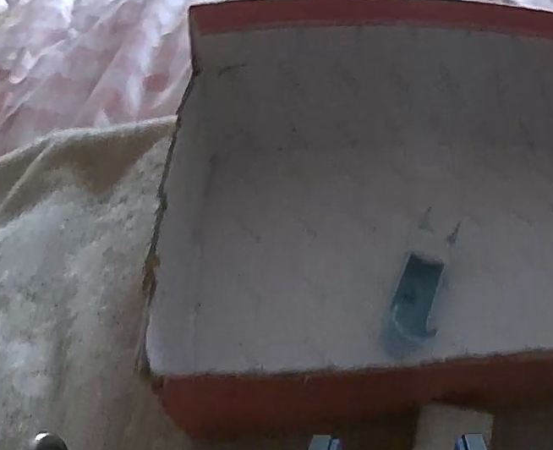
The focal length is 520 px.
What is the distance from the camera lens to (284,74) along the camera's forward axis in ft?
0.84

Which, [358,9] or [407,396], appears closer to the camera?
[407,396]

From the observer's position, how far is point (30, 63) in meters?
0.47

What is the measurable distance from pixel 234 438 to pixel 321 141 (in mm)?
168

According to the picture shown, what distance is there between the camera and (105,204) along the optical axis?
278 millimetres

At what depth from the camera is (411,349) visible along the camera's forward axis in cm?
19.3

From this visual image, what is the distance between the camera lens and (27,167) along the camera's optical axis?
308mm

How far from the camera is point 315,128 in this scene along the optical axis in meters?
0.28

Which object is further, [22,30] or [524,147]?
[22,30]

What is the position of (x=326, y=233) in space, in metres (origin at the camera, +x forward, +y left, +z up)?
(0.242, -0.023, -0.004)

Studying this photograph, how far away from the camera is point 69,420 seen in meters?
0.19

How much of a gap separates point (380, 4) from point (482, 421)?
187mm

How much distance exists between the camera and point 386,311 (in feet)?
0.68

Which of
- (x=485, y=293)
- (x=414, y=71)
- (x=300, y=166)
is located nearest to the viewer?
(x=485, y=293)

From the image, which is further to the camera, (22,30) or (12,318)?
(22,30)

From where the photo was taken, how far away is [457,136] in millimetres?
280

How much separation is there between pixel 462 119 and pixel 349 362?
0.513 ft

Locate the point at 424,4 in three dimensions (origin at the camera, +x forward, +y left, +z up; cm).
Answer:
(22.6, -6.3, 10.7)

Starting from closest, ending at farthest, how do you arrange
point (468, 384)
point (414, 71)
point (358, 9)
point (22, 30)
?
point (468, 384) → point (358, 9) → point (414, 71) → point (22, 30)

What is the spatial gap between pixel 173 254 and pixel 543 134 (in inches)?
8.58

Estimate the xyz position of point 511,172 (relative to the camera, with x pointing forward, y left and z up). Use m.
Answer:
(0.264, -0.126, 0.032)

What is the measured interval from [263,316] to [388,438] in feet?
0.23

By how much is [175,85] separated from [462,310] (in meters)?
0.28
